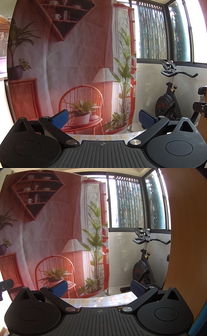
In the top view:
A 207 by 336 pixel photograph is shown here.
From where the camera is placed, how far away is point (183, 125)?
0.07 meters

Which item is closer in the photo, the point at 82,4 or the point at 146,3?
the point at 82,4

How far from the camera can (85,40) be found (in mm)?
783

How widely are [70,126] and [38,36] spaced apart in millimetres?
716

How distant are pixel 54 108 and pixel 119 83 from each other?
64.7cm

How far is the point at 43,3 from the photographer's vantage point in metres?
0.52

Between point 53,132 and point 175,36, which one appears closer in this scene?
point 53,132

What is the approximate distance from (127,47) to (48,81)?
0.85m

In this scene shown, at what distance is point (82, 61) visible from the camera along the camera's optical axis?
2.601ft

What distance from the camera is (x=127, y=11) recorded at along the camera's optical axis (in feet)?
3.43

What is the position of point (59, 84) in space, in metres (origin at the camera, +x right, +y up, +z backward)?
(-0.306, -0.002, -0.712)

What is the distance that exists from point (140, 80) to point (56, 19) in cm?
140.3

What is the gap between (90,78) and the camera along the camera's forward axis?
2.817 feet

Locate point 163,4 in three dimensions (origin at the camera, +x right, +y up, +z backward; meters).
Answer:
(1.219, 1.621, -1.487)

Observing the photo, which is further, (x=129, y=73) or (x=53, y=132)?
(x=129, y=73)

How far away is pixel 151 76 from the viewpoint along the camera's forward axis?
1.62 meters

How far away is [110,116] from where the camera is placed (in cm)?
108.1

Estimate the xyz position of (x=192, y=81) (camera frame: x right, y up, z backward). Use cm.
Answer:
(120.2, 3.5, -109.4)

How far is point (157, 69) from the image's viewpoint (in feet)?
5.29

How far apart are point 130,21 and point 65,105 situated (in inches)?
44.26

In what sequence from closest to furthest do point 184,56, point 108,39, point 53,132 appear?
point 53,132 < point 108,39 < point 184,56

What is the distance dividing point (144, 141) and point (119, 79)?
1021 mm

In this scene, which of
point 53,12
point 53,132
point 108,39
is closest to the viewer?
point 53,132
